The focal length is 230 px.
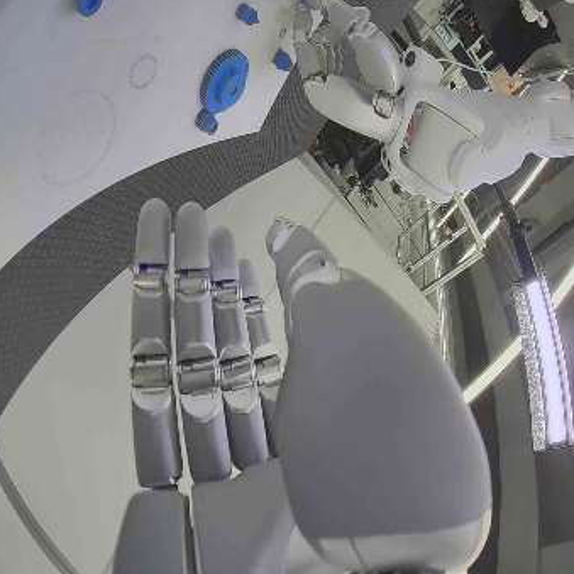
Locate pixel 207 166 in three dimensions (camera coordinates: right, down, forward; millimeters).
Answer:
(-109, -132, 293)

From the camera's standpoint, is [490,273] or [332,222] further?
[490,273]

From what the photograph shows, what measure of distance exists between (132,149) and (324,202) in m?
1.196

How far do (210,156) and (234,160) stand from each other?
7.3cm

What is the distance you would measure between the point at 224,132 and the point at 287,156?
344 mm

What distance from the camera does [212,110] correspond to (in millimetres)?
197

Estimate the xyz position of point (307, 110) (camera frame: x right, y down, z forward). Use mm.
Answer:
(38, -305, 447)

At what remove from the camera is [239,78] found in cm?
18.8

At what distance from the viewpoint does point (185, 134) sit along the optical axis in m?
0.207

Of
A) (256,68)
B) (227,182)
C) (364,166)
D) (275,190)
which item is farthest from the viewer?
(364,166)

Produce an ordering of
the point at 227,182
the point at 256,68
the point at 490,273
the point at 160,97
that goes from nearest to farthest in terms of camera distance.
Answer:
the point at 160,97 < the point at 256,68 < the point at 227,182 < the point at 490,273

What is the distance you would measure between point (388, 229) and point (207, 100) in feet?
9.681

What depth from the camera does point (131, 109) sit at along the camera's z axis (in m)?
0.131

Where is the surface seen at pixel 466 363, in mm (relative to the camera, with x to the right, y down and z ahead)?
(2244, 716, 2256)

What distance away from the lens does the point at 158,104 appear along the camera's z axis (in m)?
0.151

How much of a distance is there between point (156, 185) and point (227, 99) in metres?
0.104

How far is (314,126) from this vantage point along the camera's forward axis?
572 mm

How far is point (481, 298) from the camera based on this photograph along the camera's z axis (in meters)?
2.484

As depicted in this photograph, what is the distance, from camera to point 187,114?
189 mm

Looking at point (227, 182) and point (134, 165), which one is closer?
point (134, 165)

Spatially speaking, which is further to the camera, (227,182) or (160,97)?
(227,182)

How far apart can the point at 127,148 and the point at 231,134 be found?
15.8 centimetres

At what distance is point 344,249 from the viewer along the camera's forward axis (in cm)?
130.1
